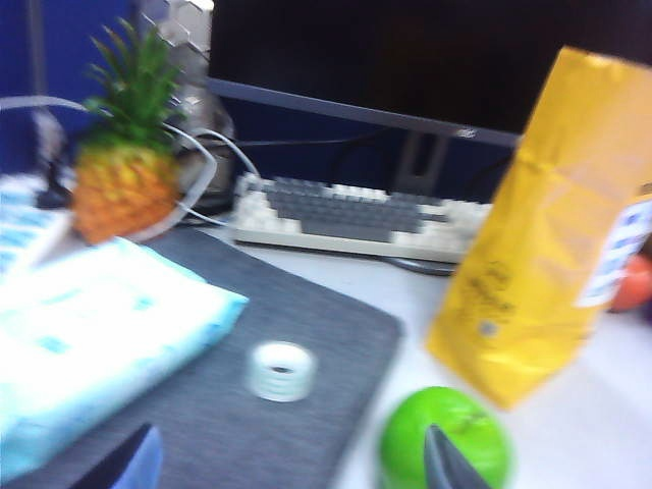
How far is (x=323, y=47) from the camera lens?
1.639 ft

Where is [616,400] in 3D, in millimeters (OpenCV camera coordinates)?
(268, 148, 442)

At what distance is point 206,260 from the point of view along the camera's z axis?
1.526 feet

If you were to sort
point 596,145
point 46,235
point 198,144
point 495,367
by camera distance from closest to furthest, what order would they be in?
point 596,145, point 495,367, point 46,235, point 198,144

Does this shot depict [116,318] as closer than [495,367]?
Yes

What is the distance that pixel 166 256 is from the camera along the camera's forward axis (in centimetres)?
45.7

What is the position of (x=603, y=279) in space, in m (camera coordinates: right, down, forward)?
(0.200, 0.025, 0.346)

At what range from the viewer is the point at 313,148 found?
681 millimetres

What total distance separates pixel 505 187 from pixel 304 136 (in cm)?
37.0

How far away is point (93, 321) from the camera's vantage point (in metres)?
0.294

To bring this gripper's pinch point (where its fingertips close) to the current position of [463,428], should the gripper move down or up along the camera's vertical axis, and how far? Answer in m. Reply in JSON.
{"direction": "down", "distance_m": 0.069}

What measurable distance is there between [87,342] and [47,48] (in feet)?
1.400

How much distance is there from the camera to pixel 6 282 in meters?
0.307

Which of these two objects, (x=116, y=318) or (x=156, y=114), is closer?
(x=116, y=318)

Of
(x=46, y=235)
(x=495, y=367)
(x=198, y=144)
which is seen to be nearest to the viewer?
(x=495, y=367)

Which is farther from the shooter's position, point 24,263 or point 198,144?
point 198,144

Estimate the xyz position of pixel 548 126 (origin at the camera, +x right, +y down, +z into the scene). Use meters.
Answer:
(0.149, -0.083, 0.324)

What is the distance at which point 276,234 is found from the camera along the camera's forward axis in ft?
1.780

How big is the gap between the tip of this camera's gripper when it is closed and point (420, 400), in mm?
210

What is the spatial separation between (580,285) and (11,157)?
0.596 m

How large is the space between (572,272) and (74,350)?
32.8cm

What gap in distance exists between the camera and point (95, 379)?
0.261 m

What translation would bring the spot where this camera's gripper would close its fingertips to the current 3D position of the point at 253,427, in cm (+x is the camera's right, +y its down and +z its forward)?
(-4.3, 7.9, 20.3)

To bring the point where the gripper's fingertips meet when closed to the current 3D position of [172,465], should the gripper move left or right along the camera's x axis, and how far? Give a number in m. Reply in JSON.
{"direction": "left", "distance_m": 0.082}

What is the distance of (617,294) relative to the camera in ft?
1.900

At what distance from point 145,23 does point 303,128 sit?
0.771 ft

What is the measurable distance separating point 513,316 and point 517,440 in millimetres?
100
